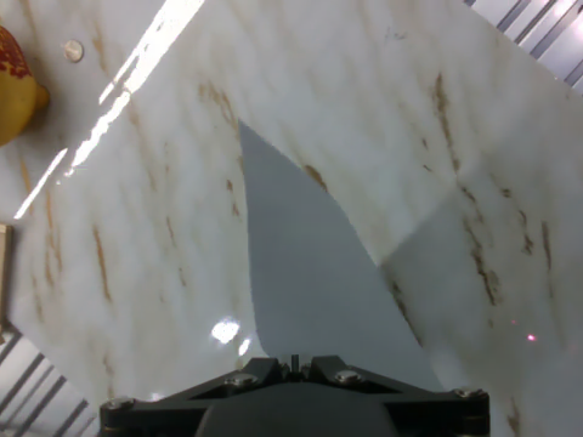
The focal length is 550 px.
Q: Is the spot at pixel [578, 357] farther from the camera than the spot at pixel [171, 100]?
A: Nope
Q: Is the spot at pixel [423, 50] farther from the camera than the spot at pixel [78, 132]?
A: Nope
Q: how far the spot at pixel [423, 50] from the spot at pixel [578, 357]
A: 12.9 inches
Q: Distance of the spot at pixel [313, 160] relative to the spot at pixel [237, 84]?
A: 4.6 inches
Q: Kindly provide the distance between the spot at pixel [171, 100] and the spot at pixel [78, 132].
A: 4.9 inches
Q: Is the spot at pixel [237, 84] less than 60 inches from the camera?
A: Yep
